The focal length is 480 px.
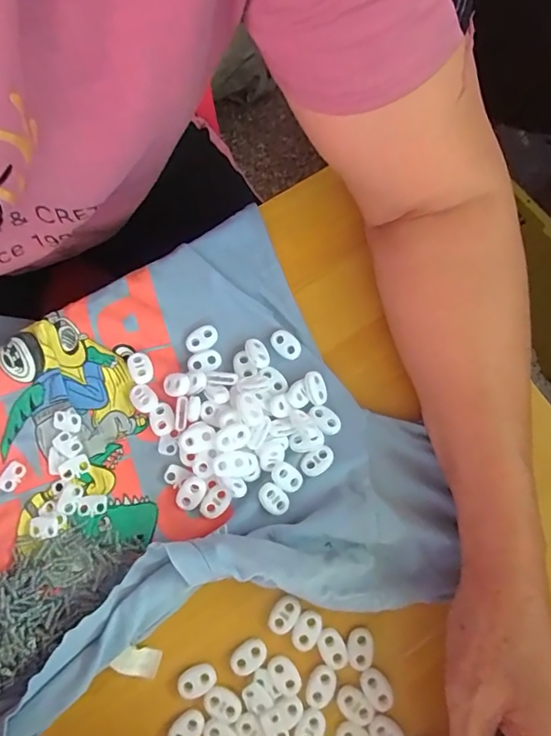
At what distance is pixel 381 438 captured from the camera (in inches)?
12.20

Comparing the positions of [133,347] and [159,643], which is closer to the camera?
[159,643]

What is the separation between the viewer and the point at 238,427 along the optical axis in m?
0.297

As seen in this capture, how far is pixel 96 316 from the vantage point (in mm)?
329

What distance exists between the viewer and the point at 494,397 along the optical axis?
278 millimetres

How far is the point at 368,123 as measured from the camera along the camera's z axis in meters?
0.268

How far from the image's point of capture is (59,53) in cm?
21.3

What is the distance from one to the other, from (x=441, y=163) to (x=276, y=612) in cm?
27.8

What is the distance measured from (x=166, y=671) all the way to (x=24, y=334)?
0.768 feet

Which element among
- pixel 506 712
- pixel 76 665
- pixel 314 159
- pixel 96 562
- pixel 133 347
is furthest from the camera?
pixel 314 159

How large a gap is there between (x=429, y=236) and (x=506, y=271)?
49 millimetres

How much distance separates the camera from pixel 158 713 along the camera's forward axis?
0.911 ft

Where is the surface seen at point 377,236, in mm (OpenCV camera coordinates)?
(67, -87, 317)

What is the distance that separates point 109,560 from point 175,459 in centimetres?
7.1

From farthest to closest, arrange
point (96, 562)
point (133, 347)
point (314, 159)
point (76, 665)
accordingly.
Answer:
point (314, 159)
point (133, 347)
point (96, 562)
point (76, 665)

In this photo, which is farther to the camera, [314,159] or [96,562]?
[314,159]

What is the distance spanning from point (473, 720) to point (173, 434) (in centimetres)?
22.2

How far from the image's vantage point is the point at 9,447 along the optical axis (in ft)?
1.008

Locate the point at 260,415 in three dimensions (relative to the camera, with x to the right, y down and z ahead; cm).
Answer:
(-0.9, 3.0, 29.8)

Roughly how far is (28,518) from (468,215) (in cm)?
32.4

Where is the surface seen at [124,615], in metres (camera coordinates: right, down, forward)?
(-0.085, 0.140, 0.271)

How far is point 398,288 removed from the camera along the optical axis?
12.17 inches
